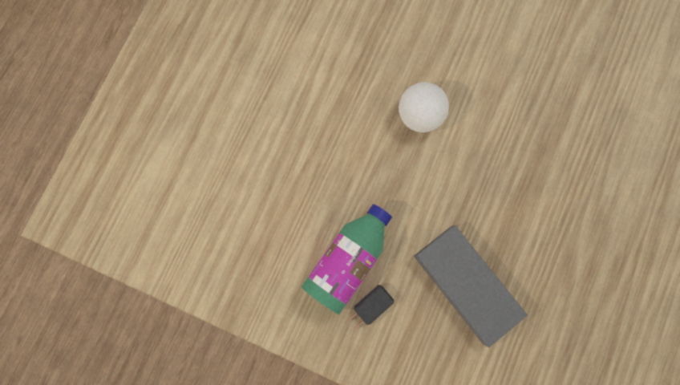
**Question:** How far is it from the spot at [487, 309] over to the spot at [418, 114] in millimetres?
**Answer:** about 252 millimeters

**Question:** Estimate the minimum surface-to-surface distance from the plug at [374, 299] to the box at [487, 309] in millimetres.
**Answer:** about 55 millimeters

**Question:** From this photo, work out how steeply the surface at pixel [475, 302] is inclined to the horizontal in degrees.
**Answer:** about 0 degrees

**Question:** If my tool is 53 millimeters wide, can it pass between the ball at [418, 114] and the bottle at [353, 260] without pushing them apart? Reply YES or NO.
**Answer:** YES

